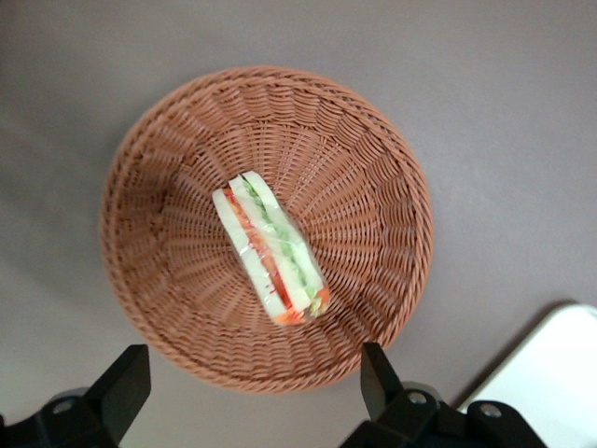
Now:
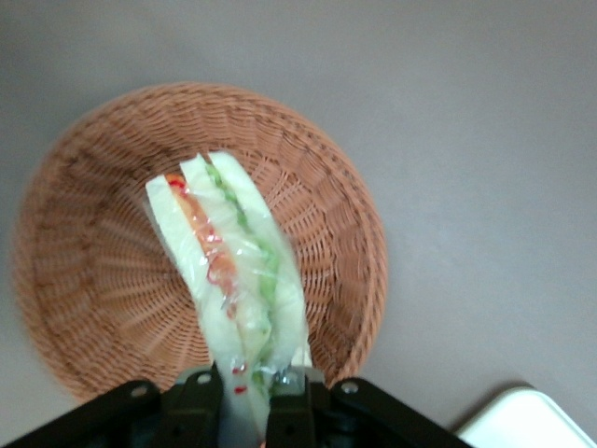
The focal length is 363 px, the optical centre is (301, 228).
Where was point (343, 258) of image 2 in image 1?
[388, 207]
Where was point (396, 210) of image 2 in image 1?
[430, 157]
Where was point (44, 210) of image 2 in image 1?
[118, 204]
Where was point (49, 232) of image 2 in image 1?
[126, 224]
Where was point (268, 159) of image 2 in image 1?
[306, 127]
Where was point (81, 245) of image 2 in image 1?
[152, 232]
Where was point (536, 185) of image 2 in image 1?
[563, 111]
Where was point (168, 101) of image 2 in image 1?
[214, 89]
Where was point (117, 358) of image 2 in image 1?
[198, 327]
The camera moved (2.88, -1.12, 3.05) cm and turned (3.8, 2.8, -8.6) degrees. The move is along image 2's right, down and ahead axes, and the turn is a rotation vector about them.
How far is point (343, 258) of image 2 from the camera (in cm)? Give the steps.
In image 1: (388, 207)
Lens distortion: small
Without the rotation = (388, 207) rotated by (-3.8, -2.8, 8.6) degrees = (370, 243)
Shift in x = 370 - 343 = 27 px
Pixels from centre = 370 - 301 = 69 px
Depth = (focal length × move right - pixels from centre × move ahead) / shift = (363 × 2.88 - 69 × 3.05) / 27 = (1045.44 - 210.45) / 27 = 834.99 / 27 = 30.9 cm
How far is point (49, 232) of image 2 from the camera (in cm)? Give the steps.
In image 1: (126, 224)
Lens distortion: small
Without the rotation = (126, 224) rotated by (-3.8, -2.8, 8.6) degrees = (105, 220)
Shift in x = 105 - 49 = 56 px
Pixels from centre = 105 - 301 = -196 px
Depth = (focal length × move right - pixels from centre × move ahead) / shift = (363 × 2.88 - (-196) × 3.05) / 56 = (1045.44 - (-597.8)) / 56 = 1643.24 / 56 = 29.3 cm
